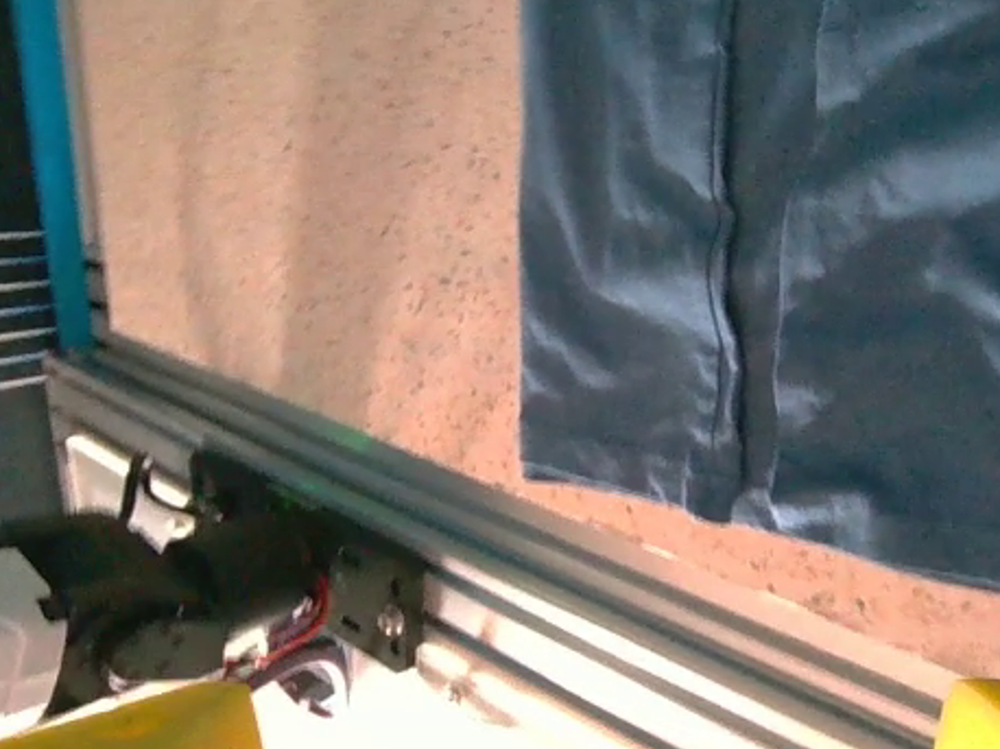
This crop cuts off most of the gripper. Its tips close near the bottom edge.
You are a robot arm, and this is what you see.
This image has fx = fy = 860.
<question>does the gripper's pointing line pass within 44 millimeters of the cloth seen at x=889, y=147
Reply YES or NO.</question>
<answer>NO</answer>
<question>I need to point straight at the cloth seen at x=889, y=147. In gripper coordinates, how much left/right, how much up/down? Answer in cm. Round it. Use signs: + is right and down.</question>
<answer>9, -3</answer>
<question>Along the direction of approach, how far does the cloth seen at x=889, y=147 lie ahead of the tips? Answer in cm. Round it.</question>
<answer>19</answer>
